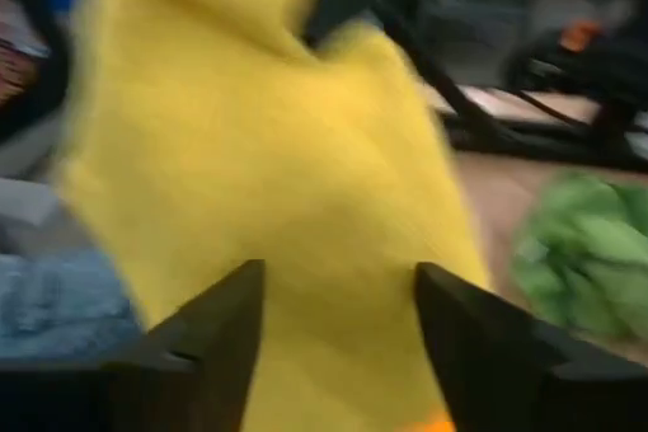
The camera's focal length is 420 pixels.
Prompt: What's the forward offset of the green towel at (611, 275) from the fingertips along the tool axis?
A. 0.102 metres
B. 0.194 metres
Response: B

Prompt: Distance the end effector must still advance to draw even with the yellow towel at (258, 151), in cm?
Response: 1.3 centimetres

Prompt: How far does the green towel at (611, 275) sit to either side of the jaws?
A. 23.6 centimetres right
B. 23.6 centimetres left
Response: A

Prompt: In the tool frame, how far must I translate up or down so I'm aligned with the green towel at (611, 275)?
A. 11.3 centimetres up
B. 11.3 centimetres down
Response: B

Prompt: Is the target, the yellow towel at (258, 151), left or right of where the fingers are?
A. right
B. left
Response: B

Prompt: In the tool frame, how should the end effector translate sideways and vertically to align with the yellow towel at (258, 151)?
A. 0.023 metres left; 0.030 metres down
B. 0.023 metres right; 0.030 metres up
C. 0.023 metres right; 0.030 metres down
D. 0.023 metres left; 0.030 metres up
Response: D

